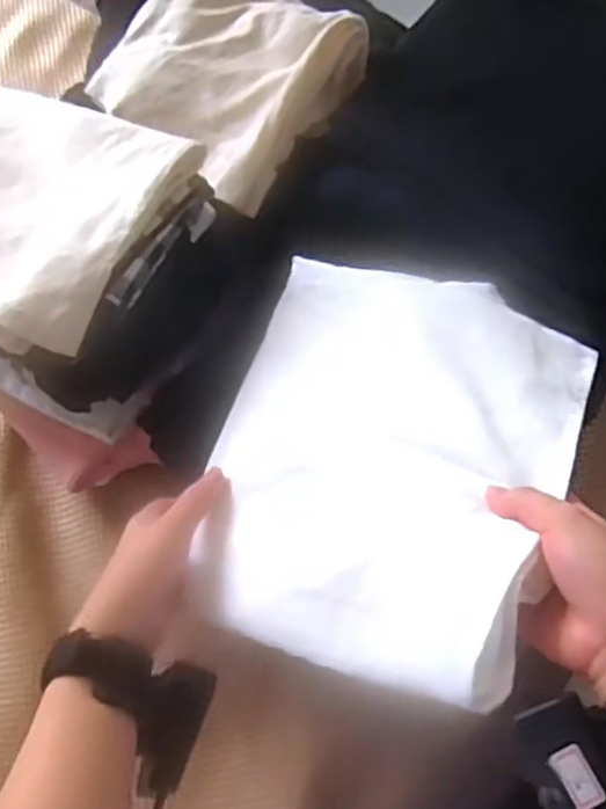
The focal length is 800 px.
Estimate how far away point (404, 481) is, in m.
0.459
